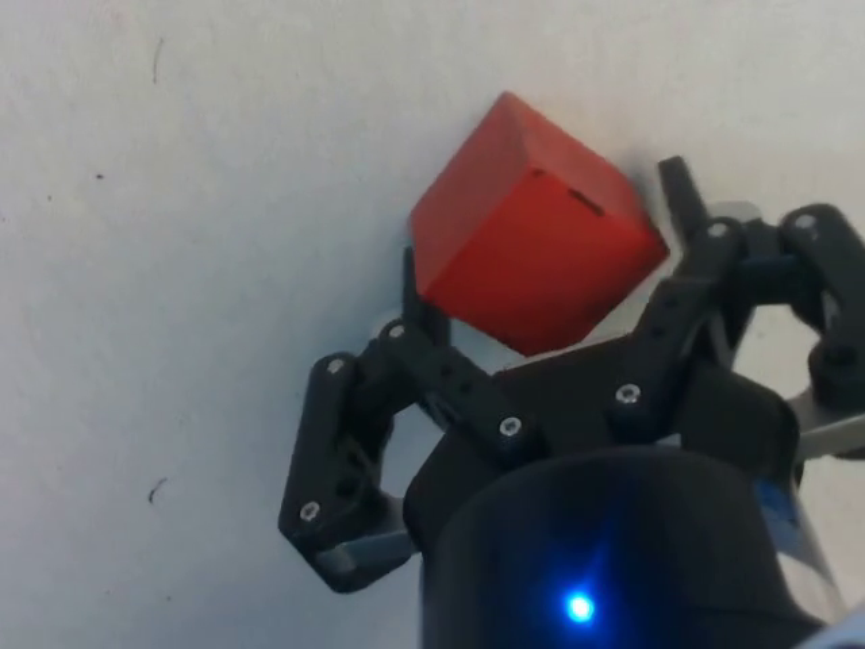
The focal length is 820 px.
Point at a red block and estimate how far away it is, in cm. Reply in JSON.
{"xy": [535, 237], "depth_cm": 20.9}
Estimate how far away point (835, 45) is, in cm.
23.7
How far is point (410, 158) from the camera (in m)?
0.249
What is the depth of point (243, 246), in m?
0.263
